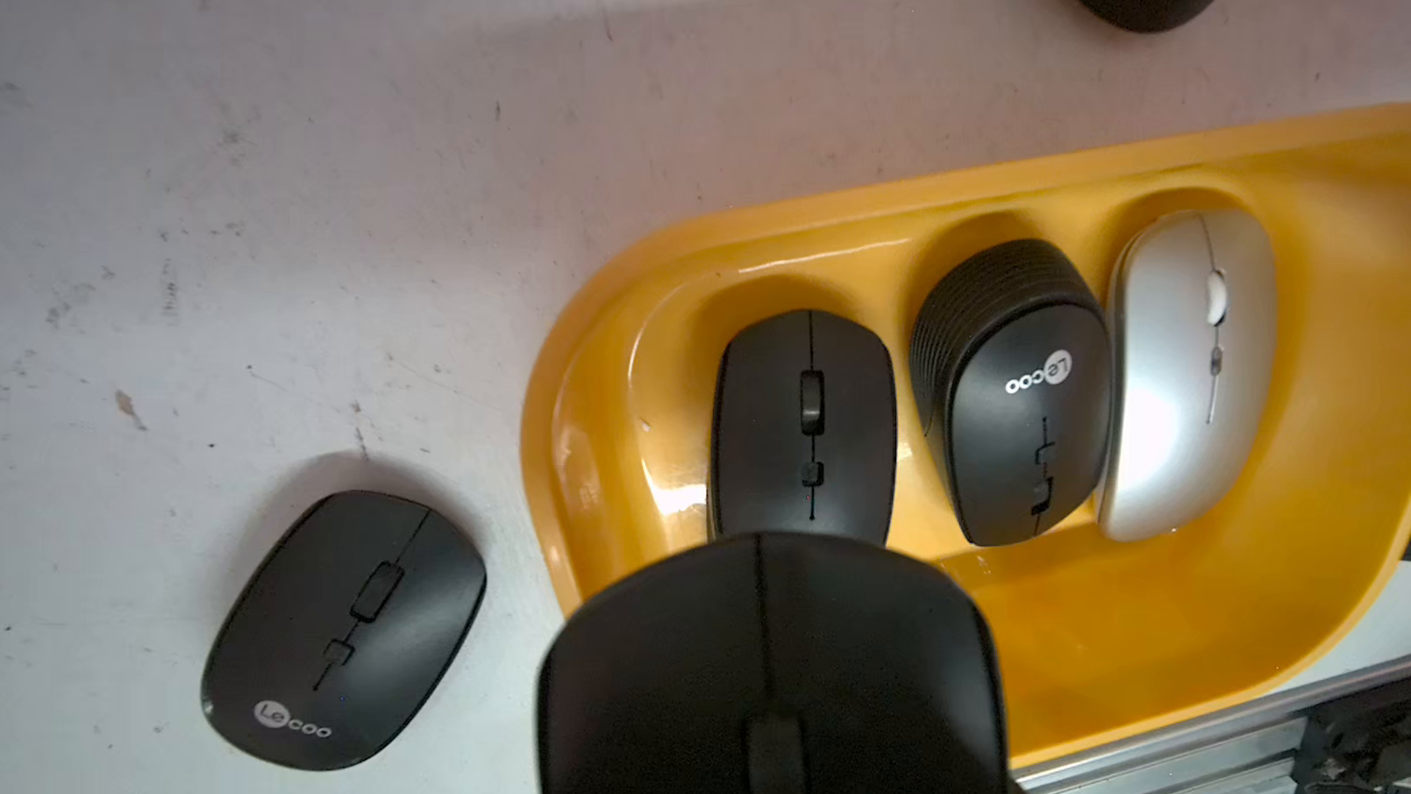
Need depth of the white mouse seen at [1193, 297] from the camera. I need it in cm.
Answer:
18.2 centimeters
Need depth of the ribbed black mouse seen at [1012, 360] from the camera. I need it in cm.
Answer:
16.7 centimeters
